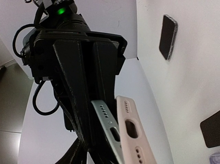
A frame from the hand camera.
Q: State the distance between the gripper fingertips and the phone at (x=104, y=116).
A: 4.7cm
